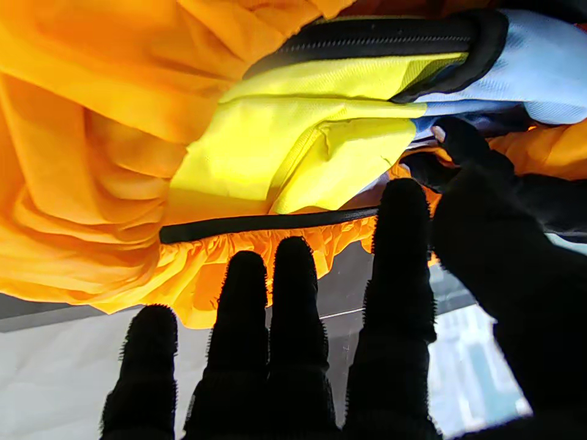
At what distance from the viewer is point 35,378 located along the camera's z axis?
1.741 ft

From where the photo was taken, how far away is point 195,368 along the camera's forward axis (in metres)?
0.592

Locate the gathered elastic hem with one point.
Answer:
(256, 242)

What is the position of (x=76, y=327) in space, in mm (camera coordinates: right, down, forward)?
(-346, 173, 559)

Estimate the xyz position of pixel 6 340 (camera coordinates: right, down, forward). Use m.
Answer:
(-0.433, 0.183, 0.529)

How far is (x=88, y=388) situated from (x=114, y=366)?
4.6 cm

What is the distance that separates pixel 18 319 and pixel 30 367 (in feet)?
0.245

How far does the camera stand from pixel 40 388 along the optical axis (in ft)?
1.738

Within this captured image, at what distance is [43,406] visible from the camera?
52.7 cm

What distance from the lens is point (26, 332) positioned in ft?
1.769

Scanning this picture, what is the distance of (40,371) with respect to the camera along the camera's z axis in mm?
534

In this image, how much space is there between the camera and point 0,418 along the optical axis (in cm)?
51.0

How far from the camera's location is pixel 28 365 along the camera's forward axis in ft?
1.744
